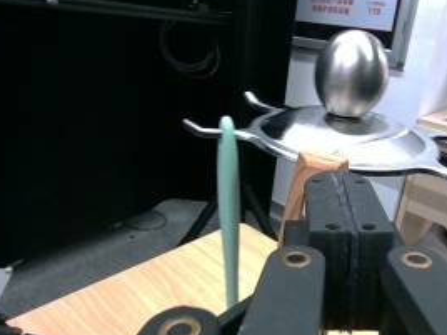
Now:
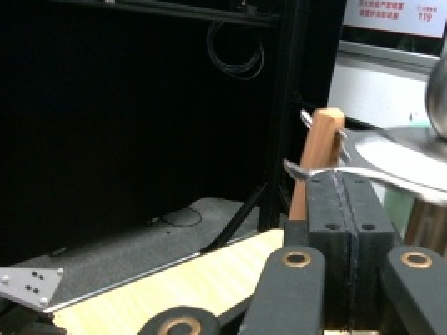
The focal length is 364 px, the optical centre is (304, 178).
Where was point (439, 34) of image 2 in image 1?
[389, 27]
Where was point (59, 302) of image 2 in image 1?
[17, 317]
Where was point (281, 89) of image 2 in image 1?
[238, 86]
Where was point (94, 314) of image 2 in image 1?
[51, 315]
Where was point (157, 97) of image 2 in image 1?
[111, 99]
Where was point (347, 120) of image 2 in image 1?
hidden
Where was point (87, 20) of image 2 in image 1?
[29, 21]
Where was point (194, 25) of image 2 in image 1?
[145, 25]
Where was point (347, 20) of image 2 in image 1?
[300, 16]
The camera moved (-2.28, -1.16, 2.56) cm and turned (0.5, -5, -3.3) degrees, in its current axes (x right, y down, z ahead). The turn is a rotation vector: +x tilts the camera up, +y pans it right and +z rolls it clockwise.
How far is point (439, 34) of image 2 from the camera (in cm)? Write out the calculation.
In image 1: (389, 27)
Lens distortion: small
Without the rotation = (389, 27) rotated by (-0.5, 5, 3.3) degrees = (432, 33)
Shift in x = 432 - 439 = -7 px, too small to triangulate
Depth by eye ≈ 135.5 cm
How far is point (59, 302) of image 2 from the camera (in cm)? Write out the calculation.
In image 1: (17, 317)
Lens distortion: small
Without the rotation = (17, 317) rotated by (-0.5, 5, 3.3) degrees = (58, 297)
Shift in y = 297 - 302 = -5 px, too small to triangulate
Depth by eye ≈ 125.6 cm
